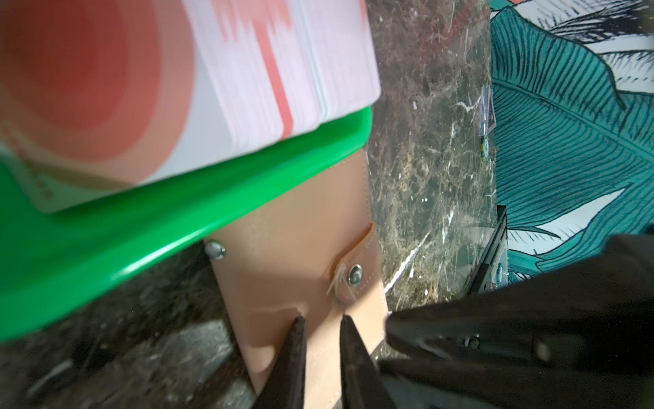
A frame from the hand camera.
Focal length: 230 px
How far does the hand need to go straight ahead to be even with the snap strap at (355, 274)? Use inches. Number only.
0.7
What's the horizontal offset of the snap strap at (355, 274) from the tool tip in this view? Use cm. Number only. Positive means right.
1.6
